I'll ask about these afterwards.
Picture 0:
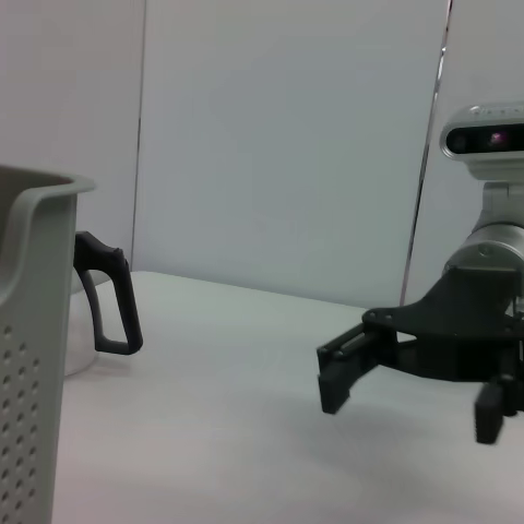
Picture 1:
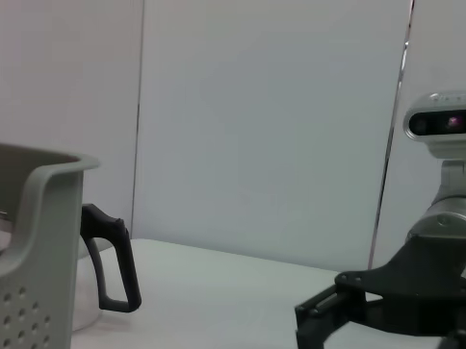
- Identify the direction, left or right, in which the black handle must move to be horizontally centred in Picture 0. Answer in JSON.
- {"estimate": "right"}
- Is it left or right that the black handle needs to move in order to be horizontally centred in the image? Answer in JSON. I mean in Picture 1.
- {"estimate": "right"}
